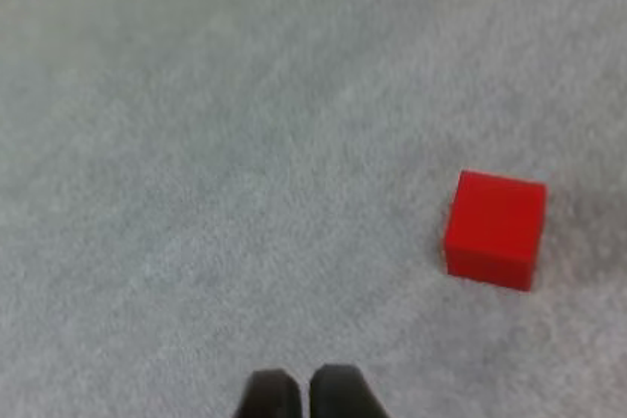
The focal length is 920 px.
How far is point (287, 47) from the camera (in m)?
0.524
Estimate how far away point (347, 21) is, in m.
0.522
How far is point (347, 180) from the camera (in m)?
0.479
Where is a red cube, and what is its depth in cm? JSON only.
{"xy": [493, 231], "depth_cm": 41.1}
